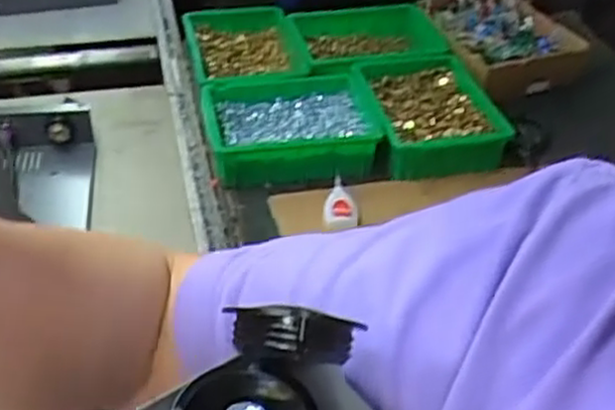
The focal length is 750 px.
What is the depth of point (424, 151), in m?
1.091
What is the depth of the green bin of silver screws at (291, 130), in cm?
110.5
